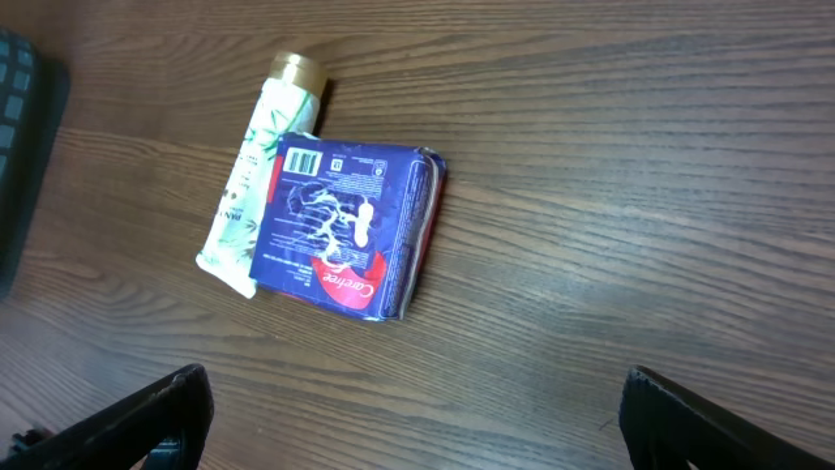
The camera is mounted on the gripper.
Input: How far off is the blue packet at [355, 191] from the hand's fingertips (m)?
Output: 0.21 meters.
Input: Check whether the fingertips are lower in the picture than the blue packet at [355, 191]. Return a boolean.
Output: True.
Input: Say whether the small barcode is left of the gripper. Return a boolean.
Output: True
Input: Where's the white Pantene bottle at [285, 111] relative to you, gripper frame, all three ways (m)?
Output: Left 0.11 meters; up 0.02 meters; forward 0.29 meters.
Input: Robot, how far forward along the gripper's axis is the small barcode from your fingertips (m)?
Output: 0.24 meters.
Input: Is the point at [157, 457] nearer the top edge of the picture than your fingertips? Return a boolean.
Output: False.
